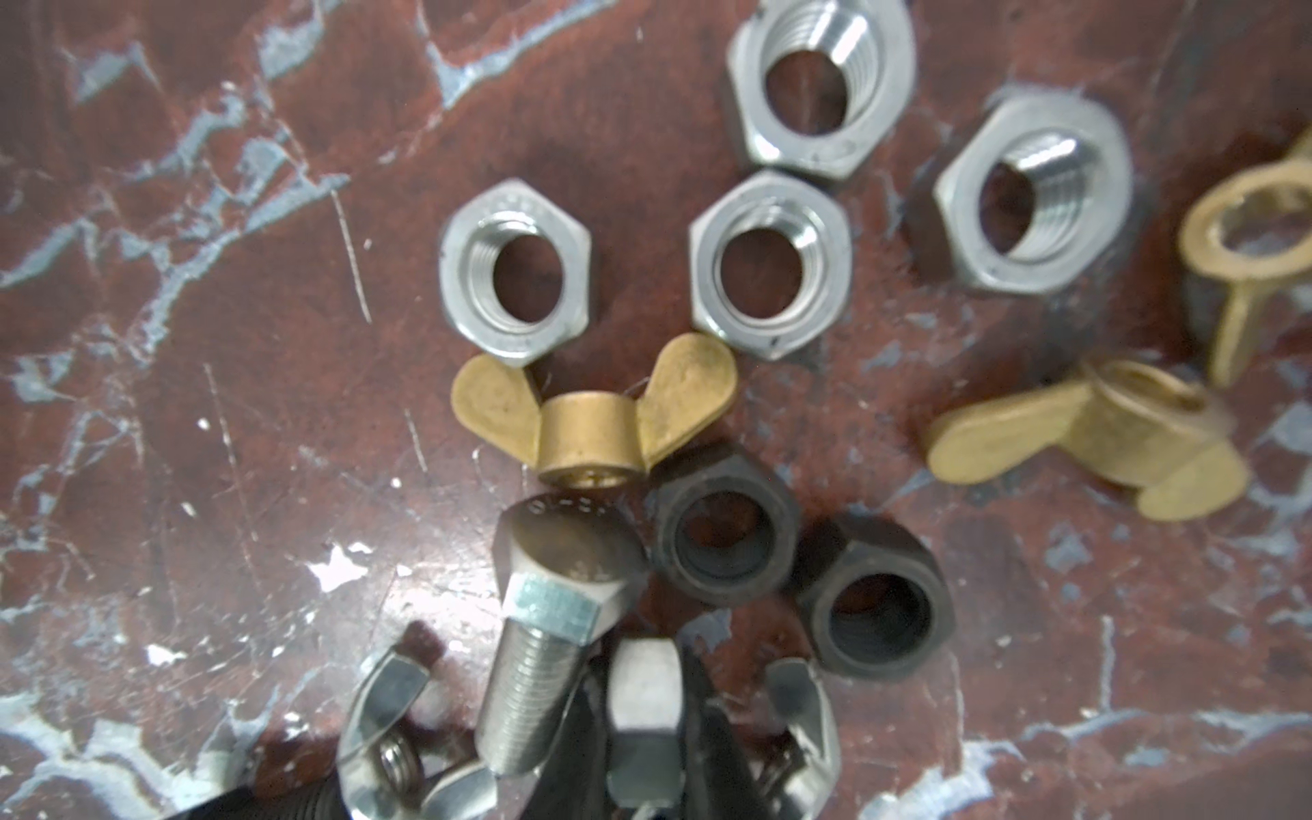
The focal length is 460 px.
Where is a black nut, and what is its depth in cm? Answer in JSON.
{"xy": [872, 596], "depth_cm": 8.8}
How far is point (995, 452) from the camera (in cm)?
7.6
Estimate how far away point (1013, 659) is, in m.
0.091
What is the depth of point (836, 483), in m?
0.087
